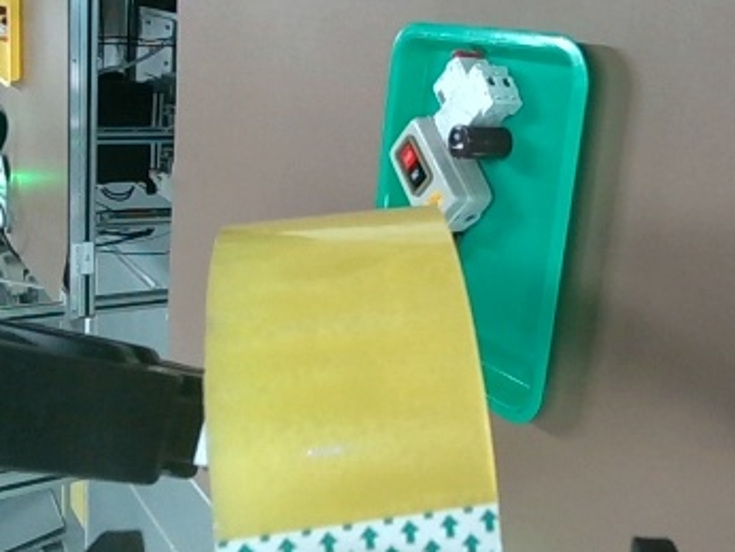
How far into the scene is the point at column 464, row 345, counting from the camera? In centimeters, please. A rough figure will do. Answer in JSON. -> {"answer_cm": 16}
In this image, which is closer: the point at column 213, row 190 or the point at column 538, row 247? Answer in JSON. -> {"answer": "point at column 538, row 247"}
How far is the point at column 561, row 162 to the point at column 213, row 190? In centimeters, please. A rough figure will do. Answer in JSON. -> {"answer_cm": 73}
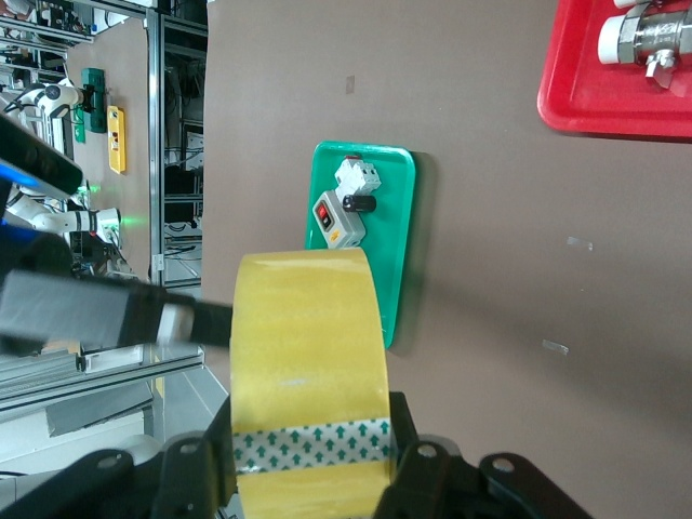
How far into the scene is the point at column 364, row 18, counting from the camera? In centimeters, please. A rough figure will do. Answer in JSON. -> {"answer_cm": 70}
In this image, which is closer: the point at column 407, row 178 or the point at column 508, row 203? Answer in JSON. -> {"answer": "point at column 508, row 203"}
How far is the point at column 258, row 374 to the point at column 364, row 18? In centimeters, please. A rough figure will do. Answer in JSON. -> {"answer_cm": 73}
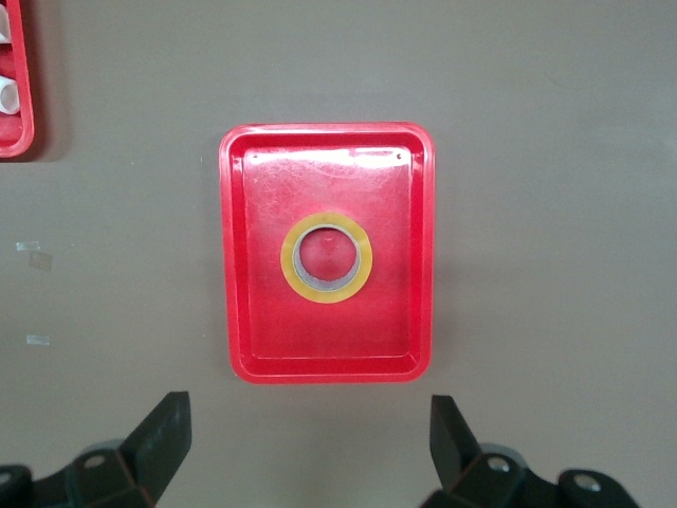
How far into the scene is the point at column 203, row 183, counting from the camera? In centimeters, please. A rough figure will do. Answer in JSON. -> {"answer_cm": 53}
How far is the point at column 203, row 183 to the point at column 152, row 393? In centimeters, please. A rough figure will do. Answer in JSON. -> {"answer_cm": 30}
